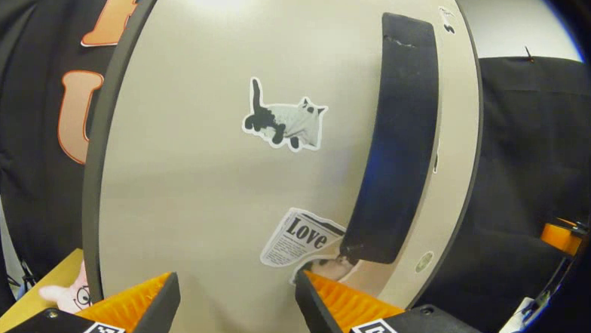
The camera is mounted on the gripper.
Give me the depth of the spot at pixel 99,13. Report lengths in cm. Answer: 42 cm
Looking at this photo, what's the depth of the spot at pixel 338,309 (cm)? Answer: 10 cm
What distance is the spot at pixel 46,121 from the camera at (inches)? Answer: 16 in
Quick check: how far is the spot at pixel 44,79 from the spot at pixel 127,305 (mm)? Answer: 821 mm
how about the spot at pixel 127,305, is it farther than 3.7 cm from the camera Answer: yep
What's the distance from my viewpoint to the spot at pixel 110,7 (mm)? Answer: 431 mm
